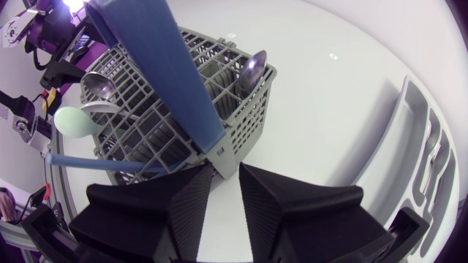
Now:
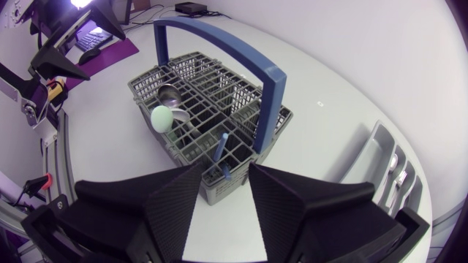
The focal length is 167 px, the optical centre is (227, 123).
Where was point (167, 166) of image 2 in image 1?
hidden
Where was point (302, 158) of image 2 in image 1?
[315, 128]
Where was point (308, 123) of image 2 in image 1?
[320, 80]
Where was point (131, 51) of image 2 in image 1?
hidden
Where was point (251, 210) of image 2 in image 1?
[244, 208]
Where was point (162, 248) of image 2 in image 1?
on the gripper
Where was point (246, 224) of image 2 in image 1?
[238, 227]
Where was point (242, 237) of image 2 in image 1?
[233, 242]
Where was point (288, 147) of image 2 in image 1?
[295, 114]
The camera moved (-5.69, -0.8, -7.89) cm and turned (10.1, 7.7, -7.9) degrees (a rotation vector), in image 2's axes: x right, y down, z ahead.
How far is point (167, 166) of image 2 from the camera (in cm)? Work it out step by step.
Match in image 1: hidden, so can't triangulate
Depth by eye: about 27.6 cm
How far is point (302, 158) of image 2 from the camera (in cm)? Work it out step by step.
Match in image 1: (315, 128)
Lens distortion: too large to triangulate
Depth by eye: about 30.3 cm
